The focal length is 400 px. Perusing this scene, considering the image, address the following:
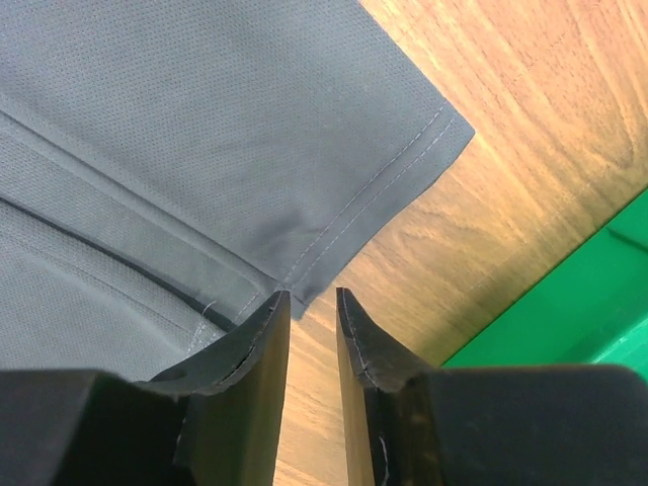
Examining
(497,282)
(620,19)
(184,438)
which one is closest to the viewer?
(184,438)

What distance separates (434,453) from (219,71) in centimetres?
15.0

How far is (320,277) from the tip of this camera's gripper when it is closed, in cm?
3.9

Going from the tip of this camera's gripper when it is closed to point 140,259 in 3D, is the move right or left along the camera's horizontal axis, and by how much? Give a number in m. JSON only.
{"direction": "left", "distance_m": 0.076}

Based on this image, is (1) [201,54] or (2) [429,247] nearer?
(1) [201,54]

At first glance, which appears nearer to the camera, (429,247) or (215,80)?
(215,80)

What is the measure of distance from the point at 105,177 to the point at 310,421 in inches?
6.56

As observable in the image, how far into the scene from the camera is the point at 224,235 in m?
0.17

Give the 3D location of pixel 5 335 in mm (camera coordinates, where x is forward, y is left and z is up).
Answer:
(175, 142, -40)

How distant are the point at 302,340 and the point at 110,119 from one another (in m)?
0.13

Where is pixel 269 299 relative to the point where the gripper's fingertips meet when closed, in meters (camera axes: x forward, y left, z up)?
(-0.016, 0.013, 0.002)

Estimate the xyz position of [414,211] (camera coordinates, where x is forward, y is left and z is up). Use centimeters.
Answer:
(18.6, -4.1, 1.6)

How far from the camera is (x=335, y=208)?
178mm

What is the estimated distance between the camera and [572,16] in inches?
6.38

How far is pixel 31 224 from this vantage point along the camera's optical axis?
15.7cm

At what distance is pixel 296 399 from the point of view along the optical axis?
221 millimetres

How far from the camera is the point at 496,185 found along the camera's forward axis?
18.8 centimetres

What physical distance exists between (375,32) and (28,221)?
0.15 metres

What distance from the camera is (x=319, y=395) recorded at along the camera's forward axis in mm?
223

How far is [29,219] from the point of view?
157 millimetres

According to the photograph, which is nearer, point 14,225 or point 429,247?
point 14,225

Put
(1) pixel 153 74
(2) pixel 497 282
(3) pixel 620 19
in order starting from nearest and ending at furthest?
1. (1) pixel 153 74
2. (3) pixel 620 19
3. (2) pixel 497 282

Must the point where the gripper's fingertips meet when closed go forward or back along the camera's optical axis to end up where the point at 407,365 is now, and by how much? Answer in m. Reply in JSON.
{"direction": "back", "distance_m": 0.070}

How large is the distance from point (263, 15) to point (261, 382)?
12.5 cm

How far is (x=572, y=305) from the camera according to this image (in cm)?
18.5

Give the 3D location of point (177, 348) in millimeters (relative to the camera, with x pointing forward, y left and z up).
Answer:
(192, 72, -50)

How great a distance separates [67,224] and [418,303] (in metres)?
0.17
